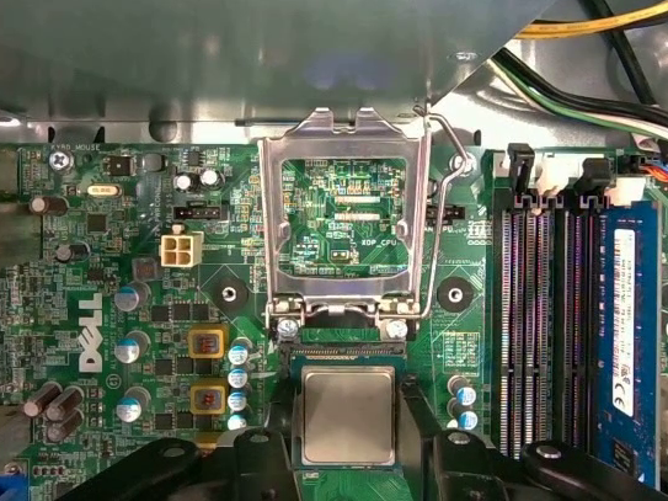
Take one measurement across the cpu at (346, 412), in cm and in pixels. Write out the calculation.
Real size ≈ 3.3 cm
Opposite edges: (346, 366), (346, 467)
Size in pixels = 467 - 366 = 101 px
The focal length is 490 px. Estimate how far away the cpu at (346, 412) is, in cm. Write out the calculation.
Depth = focal length * real size / size in pixels = 490 * 3.3 / 101 = 16.0 cm
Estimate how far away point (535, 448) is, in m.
0.102
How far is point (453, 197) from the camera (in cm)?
16.2
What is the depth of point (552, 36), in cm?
13.2
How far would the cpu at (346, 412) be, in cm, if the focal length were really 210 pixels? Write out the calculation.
Depth = focal length * real size / size in pixels = 210 * 3.3 / 101 = 6.9 cm
